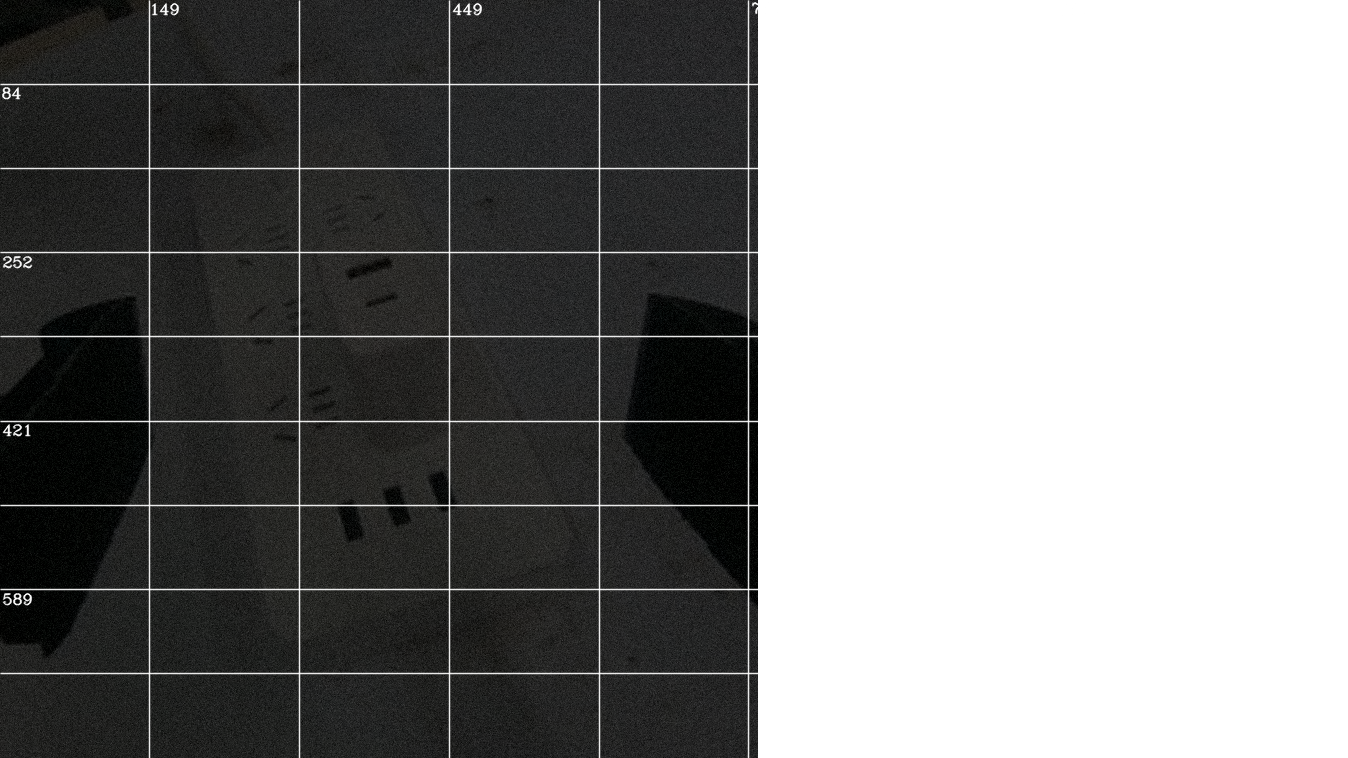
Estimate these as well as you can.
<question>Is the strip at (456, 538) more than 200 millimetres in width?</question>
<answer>no</answer>
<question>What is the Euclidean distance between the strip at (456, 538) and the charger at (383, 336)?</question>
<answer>60 millimetres</answer>
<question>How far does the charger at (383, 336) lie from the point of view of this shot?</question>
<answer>176 millimetres</answer>
